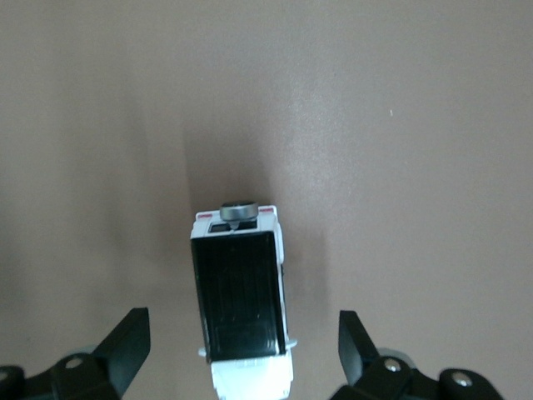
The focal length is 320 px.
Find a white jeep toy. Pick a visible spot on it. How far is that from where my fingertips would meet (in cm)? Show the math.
Where the fingertips would meet: at (247, 318), depth ≈ 16.4 cm
White jeep toy: at (236, 239), depth ≈ 16.6 cm
Forward = object depth - fingertip depth = 16.6 - 16.4 = 0.2 cm
Right of the fingertips ≈ -0.6 cm
Down from the fingertips ≈ -4.0 cm
Straight-line distance = sqrt(forward^2 + right^2 + down^2) = sqrt(0.2^2 + (-0.6)^2 + (-4.0)^2) = 4.0 cm
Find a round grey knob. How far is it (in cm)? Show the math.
Pixel: (236, 210)
Opposite edges: (220, 213), (258, 208)
Size in pixels = sqrt((258 - 220)^2 + (213 - 208)^2) = 38 px
Physical size ≈ 2.1 cm
Distance = focal length * physical size / size in pixels = 320 * 2.1 / 38 = 17.7 cm
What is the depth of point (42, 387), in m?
0.101
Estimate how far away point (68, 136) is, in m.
0.201
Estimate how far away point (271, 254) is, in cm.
16.8
